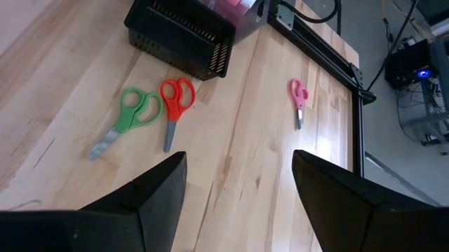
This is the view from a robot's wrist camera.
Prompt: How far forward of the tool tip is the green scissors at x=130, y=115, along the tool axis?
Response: 193 mm.

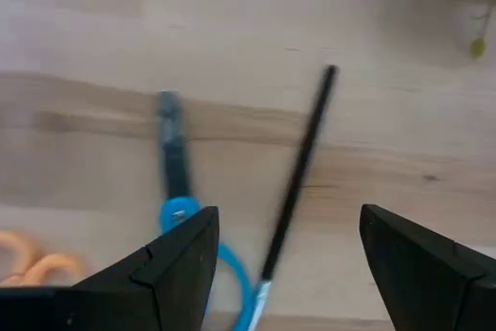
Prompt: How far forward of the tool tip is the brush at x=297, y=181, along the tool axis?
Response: 42 mm.

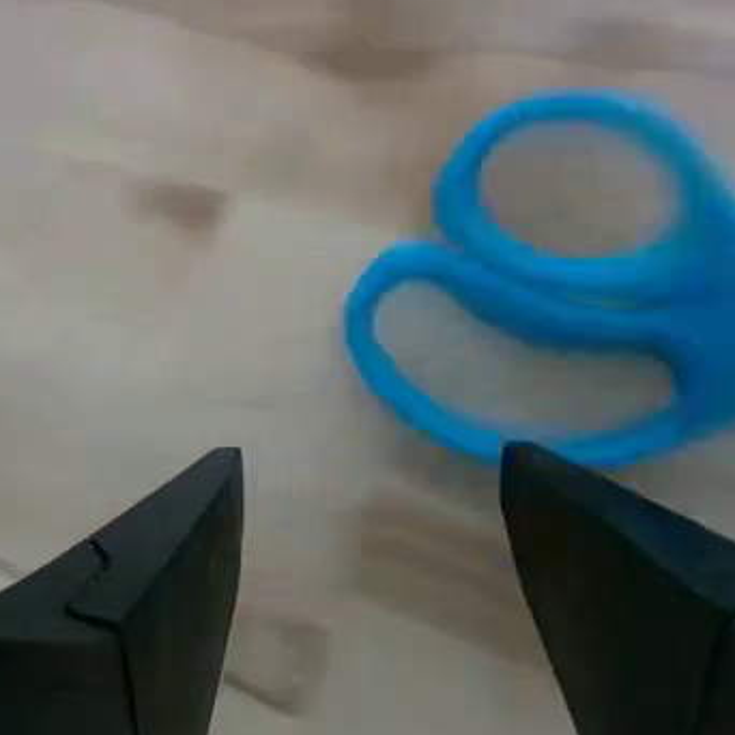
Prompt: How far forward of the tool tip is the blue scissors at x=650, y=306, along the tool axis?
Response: 11 mm.

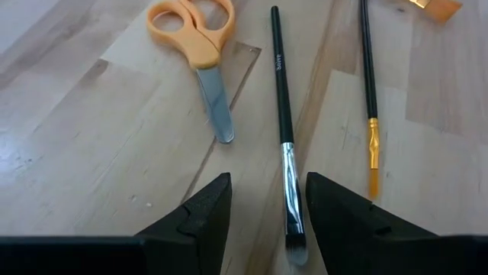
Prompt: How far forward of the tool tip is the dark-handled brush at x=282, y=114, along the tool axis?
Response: 27 mm.

